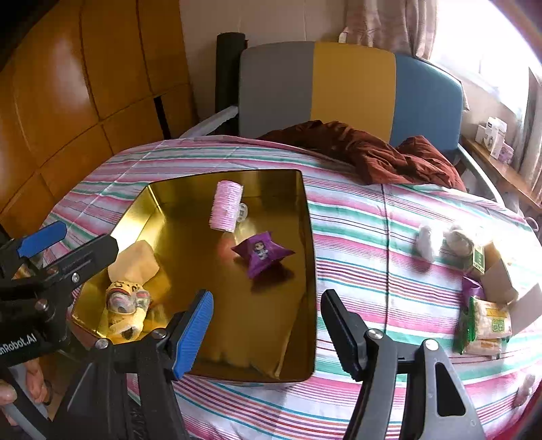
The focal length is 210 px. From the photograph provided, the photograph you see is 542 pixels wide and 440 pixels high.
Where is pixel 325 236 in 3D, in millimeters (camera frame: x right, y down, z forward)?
(81, 0, 279)

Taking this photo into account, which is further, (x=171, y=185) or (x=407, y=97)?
(x=407, y=97)

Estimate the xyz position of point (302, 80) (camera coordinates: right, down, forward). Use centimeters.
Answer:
(16.5, -70.3, 73.7)

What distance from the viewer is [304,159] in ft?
1.408

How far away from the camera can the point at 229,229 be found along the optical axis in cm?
26.6

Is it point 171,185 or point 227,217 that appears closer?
point 227,217

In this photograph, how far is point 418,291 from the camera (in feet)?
0.686

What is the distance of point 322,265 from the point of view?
9.78 inches

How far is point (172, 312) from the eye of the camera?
0.221 metres

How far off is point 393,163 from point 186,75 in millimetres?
1427

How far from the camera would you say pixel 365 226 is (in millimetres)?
286

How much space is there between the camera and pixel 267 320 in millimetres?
210

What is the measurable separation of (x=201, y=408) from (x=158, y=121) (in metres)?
1.336

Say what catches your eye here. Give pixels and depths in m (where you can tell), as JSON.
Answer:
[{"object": "gold tray", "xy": [310, 270]}, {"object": "yellow plush toy", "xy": [125, 304], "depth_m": 0.168}, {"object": "tricolour chair", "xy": [349, 88], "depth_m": 0.683}, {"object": "brown cloth", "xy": [389, 156], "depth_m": 0.351}, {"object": "pale yellow block", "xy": [135, 262], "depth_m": 0.224}, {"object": "pink roll", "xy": [227, 210], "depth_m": 0.261}]

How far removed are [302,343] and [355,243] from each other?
0.153m

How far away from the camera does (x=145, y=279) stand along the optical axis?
0.772ft

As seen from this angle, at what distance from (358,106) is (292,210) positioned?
2.462ft

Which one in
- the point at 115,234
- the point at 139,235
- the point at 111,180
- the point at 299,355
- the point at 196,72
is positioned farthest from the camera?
the point at 196,72
